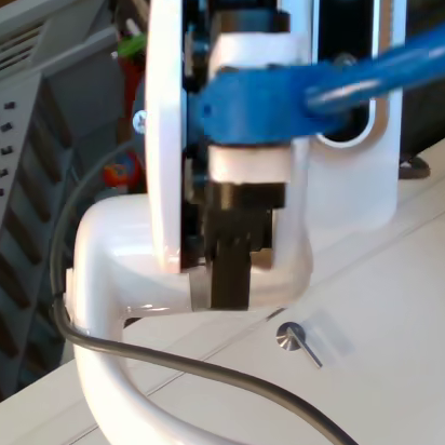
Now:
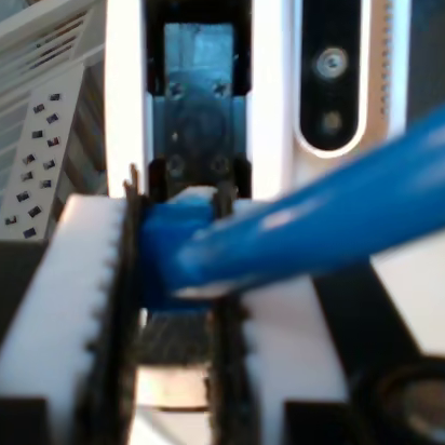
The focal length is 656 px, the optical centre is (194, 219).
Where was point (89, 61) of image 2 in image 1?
[45, 70]
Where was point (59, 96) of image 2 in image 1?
[14, 105]
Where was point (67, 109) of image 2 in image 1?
[22, 118]
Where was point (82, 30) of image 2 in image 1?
[40, 40]
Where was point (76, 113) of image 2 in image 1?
[31, 123]
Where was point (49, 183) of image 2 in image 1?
[1, 191]
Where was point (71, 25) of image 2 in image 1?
[28, 35]
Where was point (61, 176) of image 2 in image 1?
[14, 185]
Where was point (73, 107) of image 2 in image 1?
[29, 116]
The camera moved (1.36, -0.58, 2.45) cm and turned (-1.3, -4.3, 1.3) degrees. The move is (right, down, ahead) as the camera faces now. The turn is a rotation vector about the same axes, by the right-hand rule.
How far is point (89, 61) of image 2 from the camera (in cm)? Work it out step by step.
Match in image 1: (45, 70)
Lens distortion: small
Without the rotation = (45, 70) rotated by (1.3, 4.3, -1.3) degrees = (92, 59)
Disparity in x = 92 - 89 = 3 px, too small to triangulate
Depth by eye ~ 278.6 cm
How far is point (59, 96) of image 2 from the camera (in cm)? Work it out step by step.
Match in image 1: (14, 105)
Lens distortion: small
Without the rotation = (14, 105) rotated by (1.3, 4.3, -1.3) degrees = (63, 95)
Disparity in x = 63 - 59 = 4 px, too small to triangulate
Depth by eye ~ 275.8 cm
